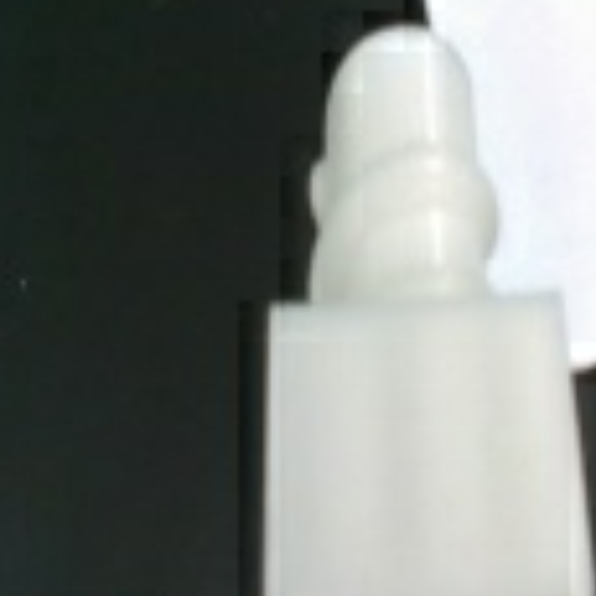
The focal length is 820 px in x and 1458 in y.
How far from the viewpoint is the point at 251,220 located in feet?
0.637

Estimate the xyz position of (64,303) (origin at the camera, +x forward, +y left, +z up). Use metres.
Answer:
(0.193, 0.053, -0.001)

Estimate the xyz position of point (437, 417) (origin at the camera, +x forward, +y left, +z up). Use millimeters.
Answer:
(76, -13, -6)

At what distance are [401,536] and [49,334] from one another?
134mm

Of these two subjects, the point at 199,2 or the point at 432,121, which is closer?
the point at 432,121

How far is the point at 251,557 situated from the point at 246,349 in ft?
0.089

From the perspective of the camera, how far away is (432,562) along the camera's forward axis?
73mm

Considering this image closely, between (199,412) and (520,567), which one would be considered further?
(199,412)

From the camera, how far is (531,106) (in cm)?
19.5

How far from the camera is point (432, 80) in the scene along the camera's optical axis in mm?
91

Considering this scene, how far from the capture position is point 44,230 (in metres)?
0.199

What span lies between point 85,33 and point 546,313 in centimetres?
16.2

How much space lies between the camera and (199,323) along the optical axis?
188 millimetres

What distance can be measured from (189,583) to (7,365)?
0.171 ft

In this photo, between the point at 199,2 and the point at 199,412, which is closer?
the point at 199,412

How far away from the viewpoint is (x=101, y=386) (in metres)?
0.186

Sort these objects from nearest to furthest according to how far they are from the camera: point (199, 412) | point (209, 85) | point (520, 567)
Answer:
1. point (520, 567)
2. point (199, 412)
3. point (209, 85)

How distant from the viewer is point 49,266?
0.642 ft

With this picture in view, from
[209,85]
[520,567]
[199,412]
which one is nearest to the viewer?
[520,567]

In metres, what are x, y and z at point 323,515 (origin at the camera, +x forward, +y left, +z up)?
(0.075, -0.002, -0.011)

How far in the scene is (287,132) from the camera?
0.200 metres

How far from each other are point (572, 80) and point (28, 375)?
0.437 ft

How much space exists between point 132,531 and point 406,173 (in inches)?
4.22
